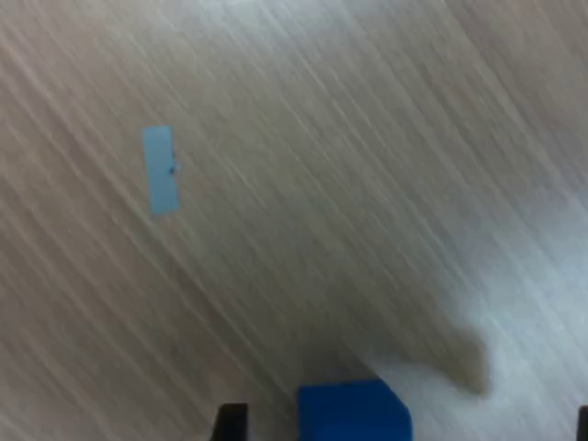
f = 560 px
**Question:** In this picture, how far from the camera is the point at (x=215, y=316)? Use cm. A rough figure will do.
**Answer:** Approx. 16 cm

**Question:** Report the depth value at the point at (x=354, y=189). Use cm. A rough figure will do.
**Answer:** Approx. 16 cm

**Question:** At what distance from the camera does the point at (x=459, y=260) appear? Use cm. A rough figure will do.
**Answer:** Approx. 17 cm

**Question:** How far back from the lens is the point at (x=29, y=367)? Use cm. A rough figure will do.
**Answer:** Approx. 15 cm

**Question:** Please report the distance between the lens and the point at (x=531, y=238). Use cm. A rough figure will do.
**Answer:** Approx. 17 cm

